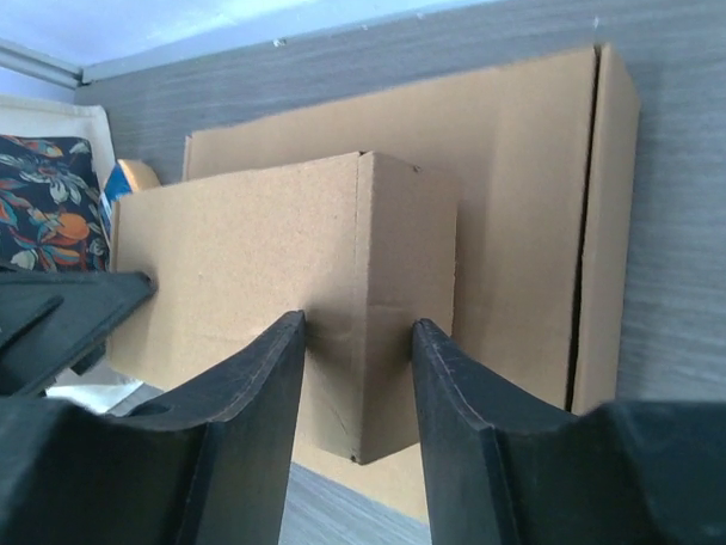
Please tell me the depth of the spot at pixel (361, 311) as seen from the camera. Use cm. 14cm
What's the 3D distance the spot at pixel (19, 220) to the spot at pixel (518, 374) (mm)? 435mm
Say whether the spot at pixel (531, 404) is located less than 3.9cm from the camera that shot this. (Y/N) N
